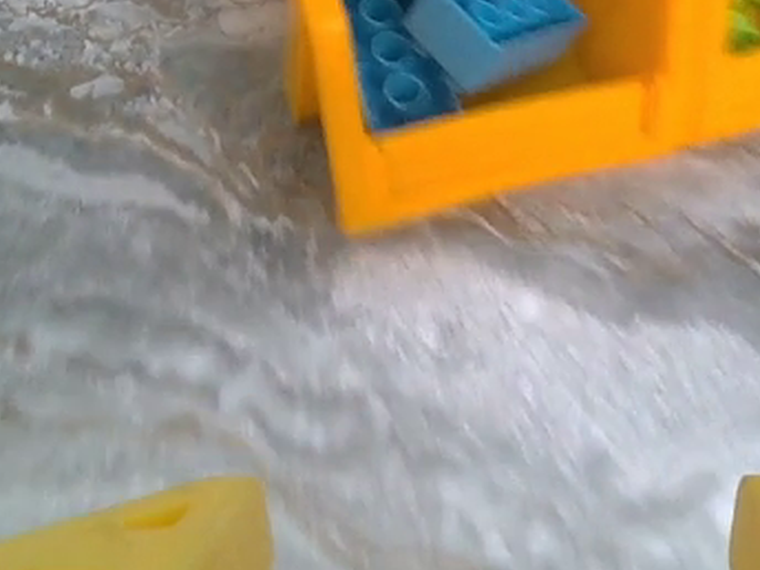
Based on the image, should the gripper go left or right to approach the orange bin at 436,166?
Left.
Is the containers at 500,142 at a distance of more than 3.5 inches from the gripper's fingertips, in a straight line? Return a boolean.
True
